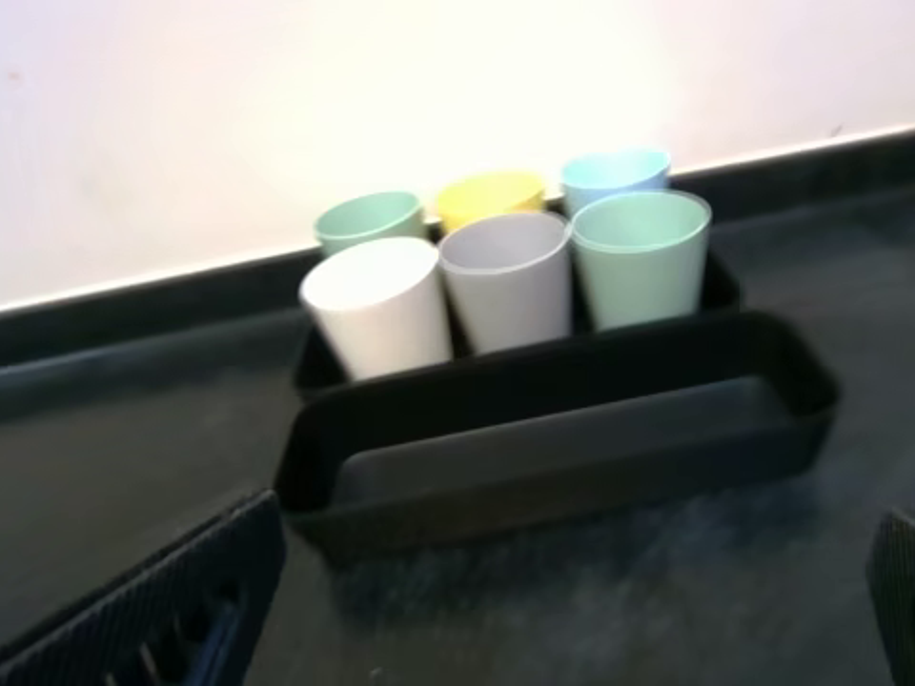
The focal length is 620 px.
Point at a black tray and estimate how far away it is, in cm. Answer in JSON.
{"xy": [576, 427], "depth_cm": 36.4}
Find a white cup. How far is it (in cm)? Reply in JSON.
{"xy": [397, 330], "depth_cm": 36.1}
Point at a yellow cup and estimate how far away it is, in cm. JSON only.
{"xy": [490, 193], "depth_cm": 49.1}
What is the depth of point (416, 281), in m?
0.364
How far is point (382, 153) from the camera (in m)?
0.537
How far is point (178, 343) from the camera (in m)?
0.529
